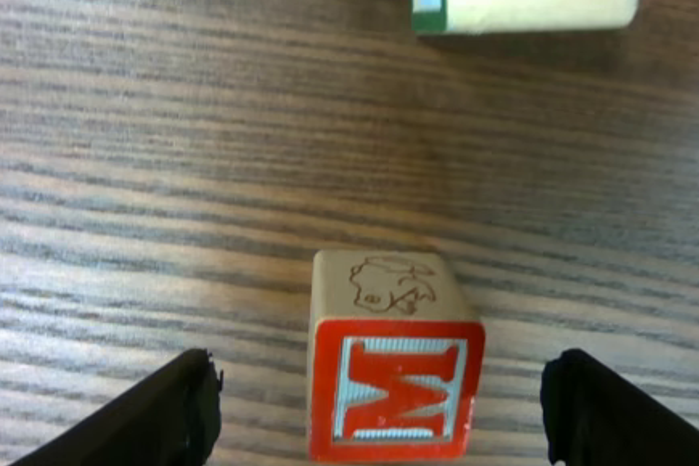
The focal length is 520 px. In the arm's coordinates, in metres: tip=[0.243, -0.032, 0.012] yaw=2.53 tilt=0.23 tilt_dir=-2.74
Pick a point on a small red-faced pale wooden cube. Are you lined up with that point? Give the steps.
Small red-faced pale wooden cube: pixel (397, 335)
Spot straight below the gripper: (384, 377)
Offset right in the image ≈ 0.001 m
Offset up in the image ≈ 0.011 m
Image right, in the arm's axes = (cos(yaw), sin(yaw)) = (cos(2.53), sin(2.53)) = (-0.819, 0.574)
Image up, in the arm's axes = (-sin(yaw), cos(yaw)) = (-0.574, -0.819)
Move = offset right × image right + offset up × image up = 0.001 × (-0.819, 0.574) + 0.011 × (-0.574, -0.819) = (-0.007, -0.008) m
Target = tip + move = (0.243, -0.032) + (-0.007, -0.008) = (0.236, -0.040) m
Distance to move = √((-0.007)² + (-0.008)²) = 0.011 m
Lined up (within 0.02 m)? 0.011 < 0.02, so yes
